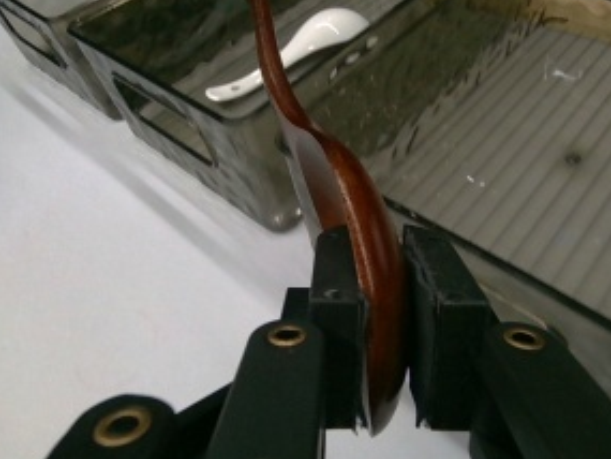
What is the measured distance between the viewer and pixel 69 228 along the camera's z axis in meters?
0.278

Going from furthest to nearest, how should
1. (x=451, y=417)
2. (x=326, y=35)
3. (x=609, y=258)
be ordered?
(x=326, y=35), (x=609, y=258), (x=451, y=417)

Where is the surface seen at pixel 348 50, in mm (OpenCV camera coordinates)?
(19, -79, 204)

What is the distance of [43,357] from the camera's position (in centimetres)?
22.8

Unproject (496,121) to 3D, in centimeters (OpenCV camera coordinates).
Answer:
(11.2, -6.3, 26.6)

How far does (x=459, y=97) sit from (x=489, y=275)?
0.179 metres

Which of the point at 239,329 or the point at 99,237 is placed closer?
the point at 239,329

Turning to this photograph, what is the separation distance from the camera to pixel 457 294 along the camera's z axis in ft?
0.233

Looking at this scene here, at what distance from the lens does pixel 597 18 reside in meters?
0.293

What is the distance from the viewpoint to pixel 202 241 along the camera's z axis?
0.253m

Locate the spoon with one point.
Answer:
[339,168]

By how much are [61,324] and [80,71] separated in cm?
16.7

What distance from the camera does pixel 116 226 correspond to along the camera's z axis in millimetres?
272

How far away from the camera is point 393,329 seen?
0.078 m

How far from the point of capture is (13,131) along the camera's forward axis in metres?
0.351

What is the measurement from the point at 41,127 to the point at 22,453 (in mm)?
235

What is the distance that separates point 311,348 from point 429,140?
0.730 ft

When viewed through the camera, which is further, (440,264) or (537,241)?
(537,241)
